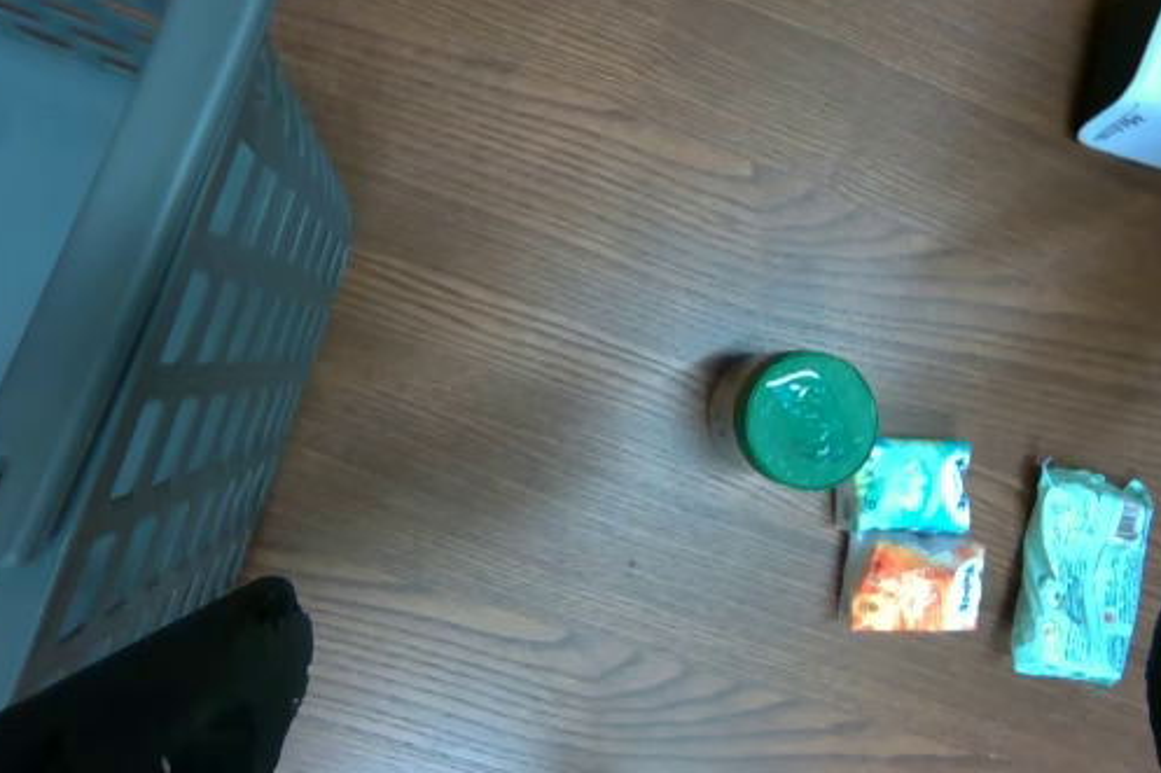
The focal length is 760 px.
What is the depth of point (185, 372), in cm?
20.9
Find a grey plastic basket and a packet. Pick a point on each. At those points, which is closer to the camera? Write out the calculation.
Grey plastic basket: at (143, 223), depth ≈ 13.4 cm
Packet: at (1092, 514), depth ≈ 44.5 cm
Compare the depths: 13.4 < 44.5
Closer to the camera: grey plastic basket
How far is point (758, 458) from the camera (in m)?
0.350
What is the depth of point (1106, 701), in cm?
46.7
